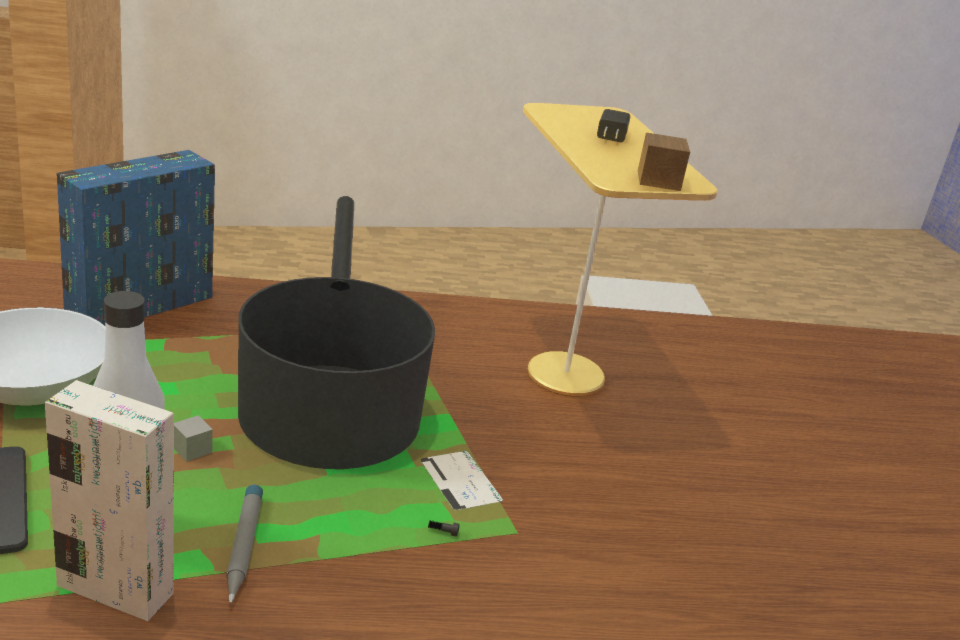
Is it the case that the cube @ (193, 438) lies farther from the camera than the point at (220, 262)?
no

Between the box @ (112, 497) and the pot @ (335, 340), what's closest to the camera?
the box

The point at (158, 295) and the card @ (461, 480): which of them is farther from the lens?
the point at (158, 295)

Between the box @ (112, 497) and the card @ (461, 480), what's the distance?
around 372 mm

